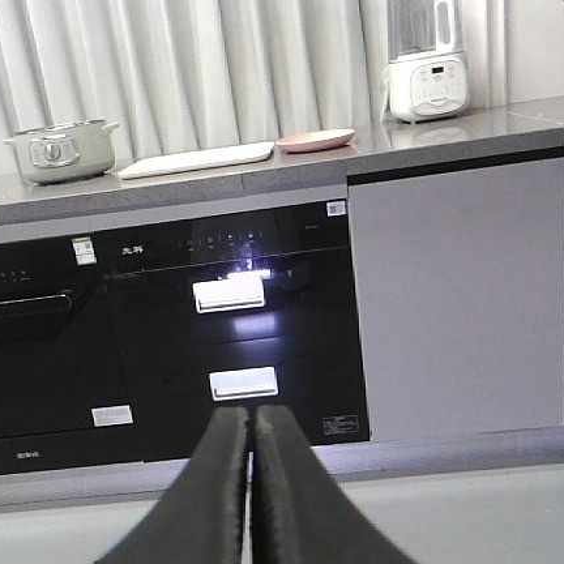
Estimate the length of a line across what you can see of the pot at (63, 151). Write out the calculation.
True size ≈ 23.9 cm
Edge pixels: (17, 159), (111, 144)
Apparent size = √((111 - 17)² + (159 - 144)²) = 95 px
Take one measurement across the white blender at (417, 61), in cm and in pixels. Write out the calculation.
True size ≈ 20.0 cm
Edge pixels: (389, 61), (466, 61)
Apparent size = 466 - 389 = 77 px
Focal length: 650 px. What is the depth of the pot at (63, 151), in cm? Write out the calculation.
Distance = focal length × true size / apparent size = 650 × 23.9 / 95 = 163.5 cm
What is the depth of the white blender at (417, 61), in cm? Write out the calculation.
Distance = focal length × true size / apparent size = 650 × 20.0 / 77 = 168.8 cm
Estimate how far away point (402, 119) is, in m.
1.811
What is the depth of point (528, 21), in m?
1.847
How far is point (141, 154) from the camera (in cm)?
205.5
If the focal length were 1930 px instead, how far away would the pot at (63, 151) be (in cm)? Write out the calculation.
Distance = focal length × true size / apparent size = 1930 × 23.9 / 95 = 485.5 cm
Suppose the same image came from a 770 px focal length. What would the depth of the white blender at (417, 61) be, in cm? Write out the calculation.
Distance = focal length × true size / apparent size = 770 × 20.0 / 77 = 200.0 cm
